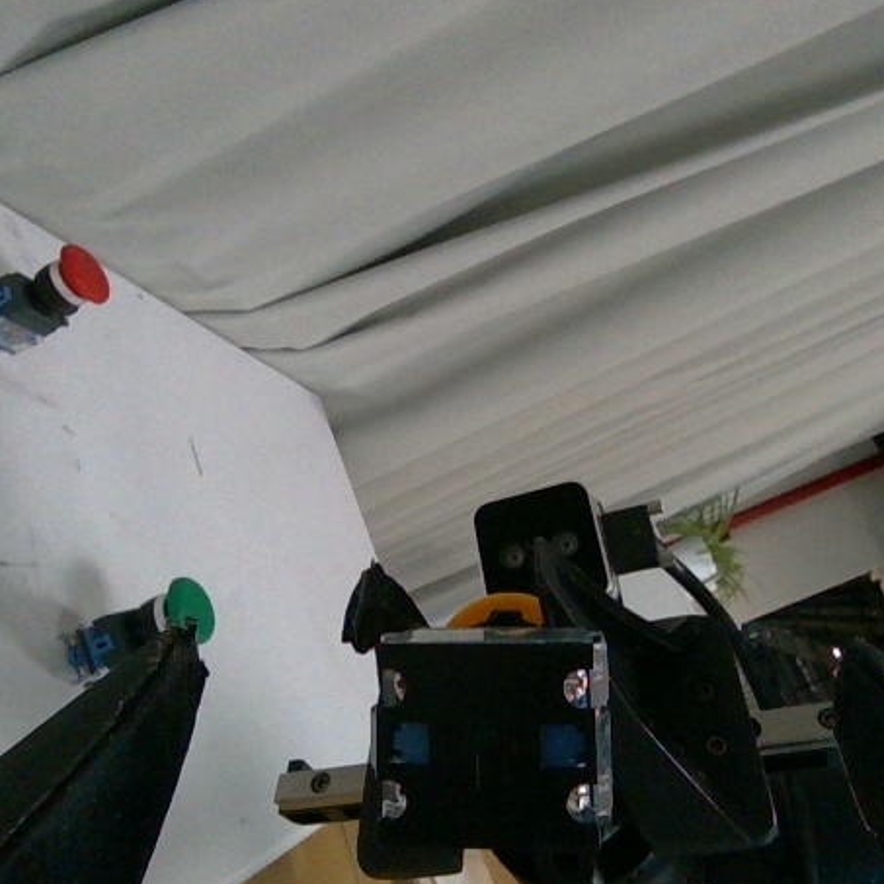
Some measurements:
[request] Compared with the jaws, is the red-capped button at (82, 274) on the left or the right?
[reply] left
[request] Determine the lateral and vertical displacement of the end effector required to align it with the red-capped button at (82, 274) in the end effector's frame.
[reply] left by 21.9 centimeters, then down by 6.0 centimeters
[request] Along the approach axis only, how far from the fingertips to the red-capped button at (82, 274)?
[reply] 37.8 centimeters
